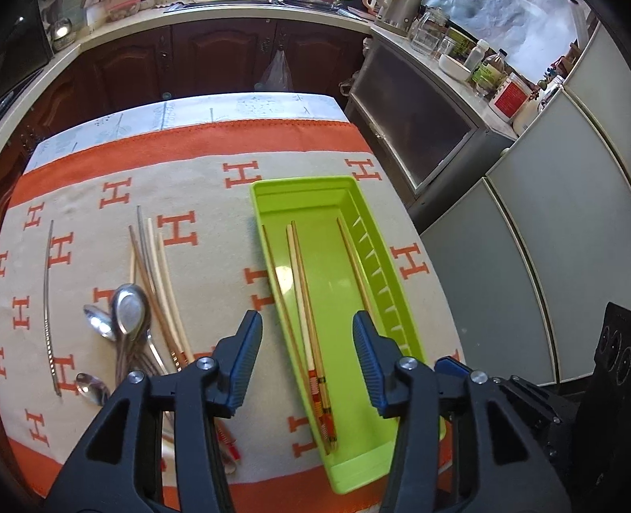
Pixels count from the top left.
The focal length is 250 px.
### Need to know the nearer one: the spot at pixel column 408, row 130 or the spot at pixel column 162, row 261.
The spot at pixel column 162, row 261

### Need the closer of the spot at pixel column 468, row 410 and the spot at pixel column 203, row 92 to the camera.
The spot at pixel column 468, row 410

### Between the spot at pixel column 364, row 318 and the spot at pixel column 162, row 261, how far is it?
Roughly 20.9 cm

